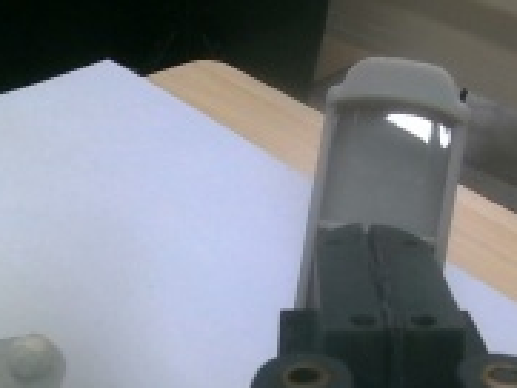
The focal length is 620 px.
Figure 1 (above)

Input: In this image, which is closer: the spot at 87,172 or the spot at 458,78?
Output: spot at 87,172
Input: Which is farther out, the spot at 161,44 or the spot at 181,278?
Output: spot at 161,44
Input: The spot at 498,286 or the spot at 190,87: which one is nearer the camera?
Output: spot at 498,286
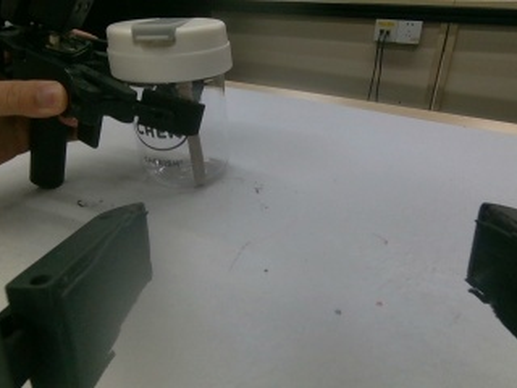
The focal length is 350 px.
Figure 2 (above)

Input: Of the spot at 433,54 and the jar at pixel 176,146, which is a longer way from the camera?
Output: spot at 433,54
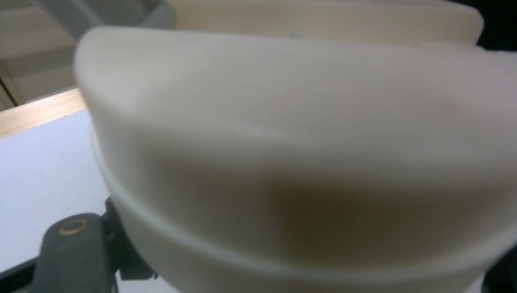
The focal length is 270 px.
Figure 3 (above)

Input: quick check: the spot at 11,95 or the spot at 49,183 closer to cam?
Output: spot at 49,183
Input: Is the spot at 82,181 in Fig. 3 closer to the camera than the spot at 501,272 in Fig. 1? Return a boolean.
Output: true
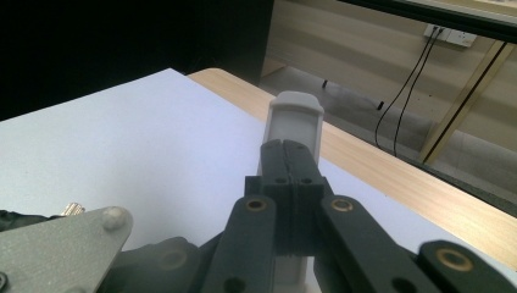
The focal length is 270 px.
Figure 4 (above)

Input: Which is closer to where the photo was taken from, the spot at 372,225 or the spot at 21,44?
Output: spot at 372,225
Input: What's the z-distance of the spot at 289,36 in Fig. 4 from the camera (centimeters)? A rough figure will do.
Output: 147
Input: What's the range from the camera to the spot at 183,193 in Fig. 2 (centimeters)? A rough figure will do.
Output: 28
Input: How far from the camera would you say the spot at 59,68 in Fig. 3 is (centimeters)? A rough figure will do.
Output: 118
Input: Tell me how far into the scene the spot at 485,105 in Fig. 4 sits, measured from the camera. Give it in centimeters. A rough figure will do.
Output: 111
